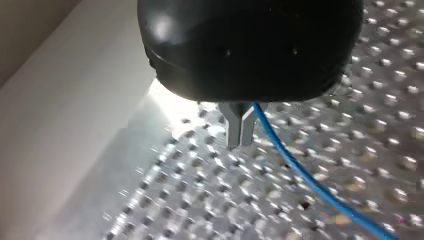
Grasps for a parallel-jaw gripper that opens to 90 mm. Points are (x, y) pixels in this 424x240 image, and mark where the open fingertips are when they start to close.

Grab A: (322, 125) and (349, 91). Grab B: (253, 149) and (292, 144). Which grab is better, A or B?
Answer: B

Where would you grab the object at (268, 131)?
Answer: [[265, 158], [295, 141]]

